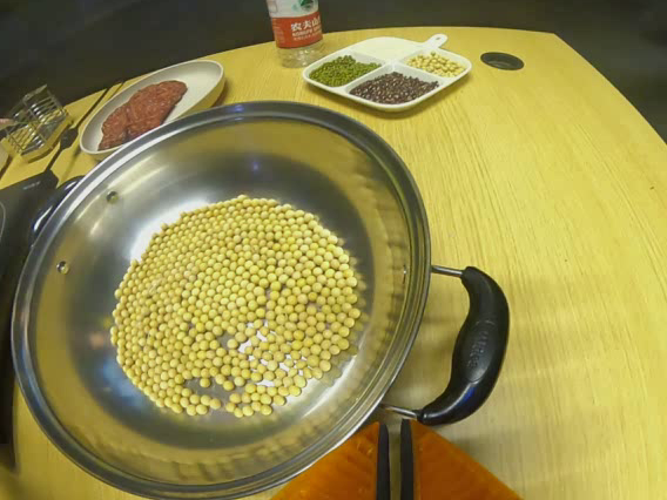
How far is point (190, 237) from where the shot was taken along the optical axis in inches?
10.18

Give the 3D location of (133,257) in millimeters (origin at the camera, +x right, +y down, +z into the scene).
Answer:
(-153, 4, 258)

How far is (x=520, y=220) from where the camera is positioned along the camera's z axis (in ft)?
0.796

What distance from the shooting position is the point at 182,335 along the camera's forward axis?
0.710 ft

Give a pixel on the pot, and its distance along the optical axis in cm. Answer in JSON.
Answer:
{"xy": [221, 295], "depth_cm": 22.8}

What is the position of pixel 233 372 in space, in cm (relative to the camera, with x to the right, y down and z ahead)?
(-5.9, 7.7, 19.9)

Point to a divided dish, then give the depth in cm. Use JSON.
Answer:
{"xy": [385, 71], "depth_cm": 37.3}

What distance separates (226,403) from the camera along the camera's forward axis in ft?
0.618

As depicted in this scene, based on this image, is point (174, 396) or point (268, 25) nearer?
point (174, 396)

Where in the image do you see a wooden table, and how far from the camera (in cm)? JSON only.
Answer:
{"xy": [644, 312], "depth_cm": 18.1}

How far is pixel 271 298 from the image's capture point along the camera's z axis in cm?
22.1

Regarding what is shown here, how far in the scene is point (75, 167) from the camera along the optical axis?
422 millimetres

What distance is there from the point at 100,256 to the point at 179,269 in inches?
2.96

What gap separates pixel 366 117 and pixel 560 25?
1.382ft

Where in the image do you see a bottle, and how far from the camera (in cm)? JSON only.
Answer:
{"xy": [294, 1], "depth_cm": 35.5}

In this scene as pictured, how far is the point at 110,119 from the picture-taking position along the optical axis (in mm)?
424

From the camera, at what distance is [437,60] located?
1.240 feet

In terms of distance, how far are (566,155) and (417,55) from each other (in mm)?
230

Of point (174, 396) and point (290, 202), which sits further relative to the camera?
point (290, 202)

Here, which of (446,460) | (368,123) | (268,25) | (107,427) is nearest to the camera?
(446,460)

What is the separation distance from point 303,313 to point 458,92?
306 mm
